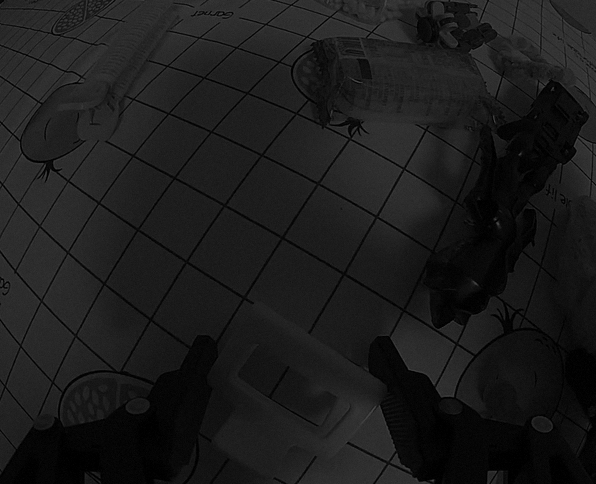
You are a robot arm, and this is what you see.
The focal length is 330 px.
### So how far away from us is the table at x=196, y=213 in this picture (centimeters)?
14.1 cm

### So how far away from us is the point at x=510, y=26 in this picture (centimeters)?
19.5 cm

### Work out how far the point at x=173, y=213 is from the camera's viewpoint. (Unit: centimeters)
14.0 cm

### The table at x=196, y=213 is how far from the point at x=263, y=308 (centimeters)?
6.4 cm

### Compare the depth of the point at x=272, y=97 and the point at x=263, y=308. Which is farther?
the point at x=272, y=97

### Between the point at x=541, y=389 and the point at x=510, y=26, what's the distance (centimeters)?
27.9 cm

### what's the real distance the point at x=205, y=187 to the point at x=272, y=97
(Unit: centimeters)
6.0 cm

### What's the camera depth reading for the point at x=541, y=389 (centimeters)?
11.9 cm

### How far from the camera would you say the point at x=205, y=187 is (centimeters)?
14.4 cm

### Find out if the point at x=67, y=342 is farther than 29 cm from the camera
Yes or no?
no

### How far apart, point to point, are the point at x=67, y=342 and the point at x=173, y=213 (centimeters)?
8.1 cm

